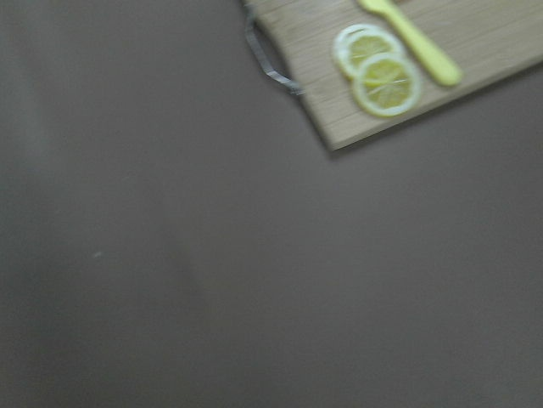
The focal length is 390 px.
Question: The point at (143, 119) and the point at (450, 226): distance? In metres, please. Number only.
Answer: 0.30

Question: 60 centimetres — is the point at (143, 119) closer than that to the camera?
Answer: yes

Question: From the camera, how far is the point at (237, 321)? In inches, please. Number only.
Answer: 13

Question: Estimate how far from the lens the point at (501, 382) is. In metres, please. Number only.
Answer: 0.30

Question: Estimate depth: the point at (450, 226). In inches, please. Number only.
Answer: 13

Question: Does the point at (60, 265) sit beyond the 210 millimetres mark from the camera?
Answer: yes

